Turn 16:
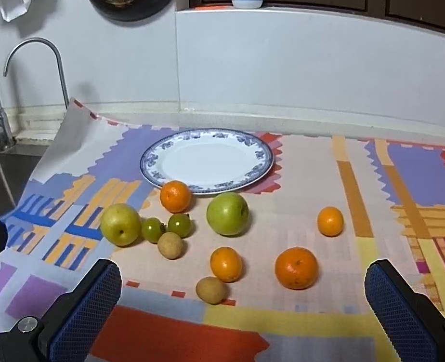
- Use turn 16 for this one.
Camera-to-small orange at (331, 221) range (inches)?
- Around 12.7 inches
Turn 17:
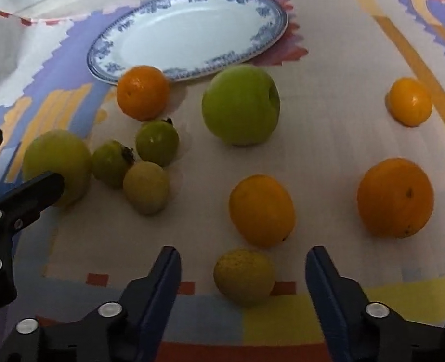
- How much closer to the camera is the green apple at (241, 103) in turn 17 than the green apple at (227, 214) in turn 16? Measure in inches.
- 6.4 inches
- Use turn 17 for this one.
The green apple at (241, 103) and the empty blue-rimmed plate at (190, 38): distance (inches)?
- Around 6.7 inches
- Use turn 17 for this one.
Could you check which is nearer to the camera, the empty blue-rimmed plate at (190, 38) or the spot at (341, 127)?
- The spot at (341, 127)
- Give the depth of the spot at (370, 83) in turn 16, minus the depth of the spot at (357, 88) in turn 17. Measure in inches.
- 10.9 inches
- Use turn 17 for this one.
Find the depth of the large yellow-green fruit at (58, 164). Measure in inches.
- Around 6.1 inches
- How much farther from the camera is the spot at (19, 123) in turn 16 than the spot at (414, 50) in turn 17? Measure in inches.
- 18.0 inches
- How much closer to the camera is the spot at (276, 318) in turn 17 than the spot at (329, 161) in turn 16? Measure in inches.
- 14.2 inches
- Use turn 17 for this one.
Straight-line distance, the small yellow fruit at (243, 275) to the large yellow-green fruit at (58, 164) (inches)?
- Around 4.8 inches
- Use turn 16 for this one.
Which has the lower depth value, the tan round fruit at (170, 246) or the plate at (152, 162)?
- The tan round fruit
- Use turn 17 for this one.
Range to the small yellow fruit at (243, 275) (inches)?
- Around 4.8 inches
